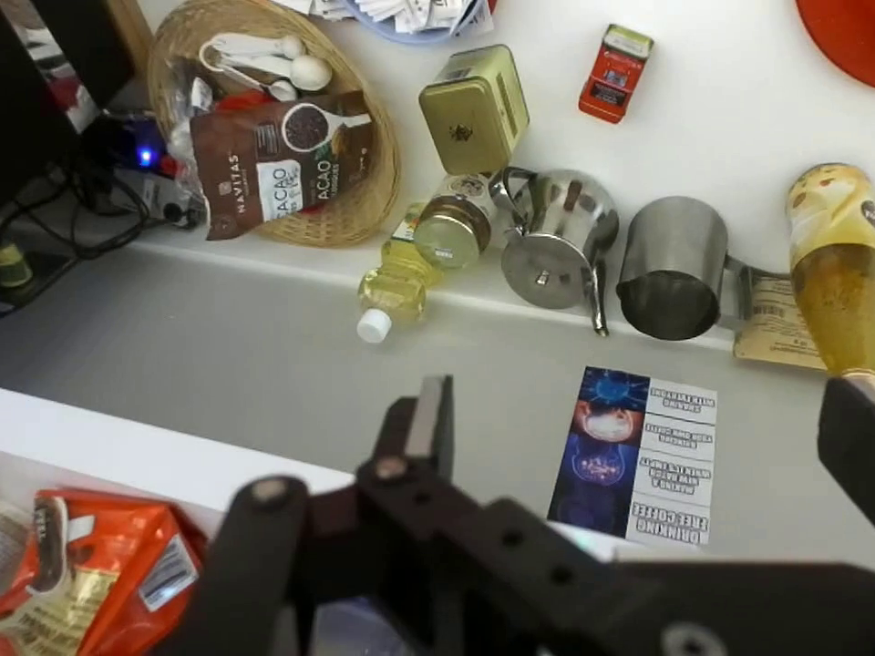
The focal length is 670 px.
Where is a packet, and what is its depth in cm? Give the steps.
Position in the image: (282, 151)
Edge pixels: (200, 178), (370, 151)
Span in pixels = sqrt((370 - 200)**2 + (178 - 151)**2) = 172 px
True span ~ 17.8 cm
Distance = focal length * true span / span in pixels = 670 * 17.8 / 172 = 69.3 cm
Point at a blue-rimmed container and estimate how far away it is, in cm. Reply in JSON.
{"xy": [436, 35], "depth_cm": 59.0}
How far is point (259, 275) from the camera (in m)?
0.814
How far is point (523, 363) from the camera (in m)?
0.695
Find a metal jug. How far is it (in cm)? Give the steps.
Position in the image: (565, 215)
Edge pixels: (544, 307), (559, 170)
Span in pixels = sqrt((559 - 544)**2 + (307 - 170)**2) = 138 px
True span ~ 14.5 cm
Distance = focal length * true span / span in pixels = 670 * 14.5 / 138 = 70.4 cm
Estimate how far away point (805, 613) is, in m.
0.087
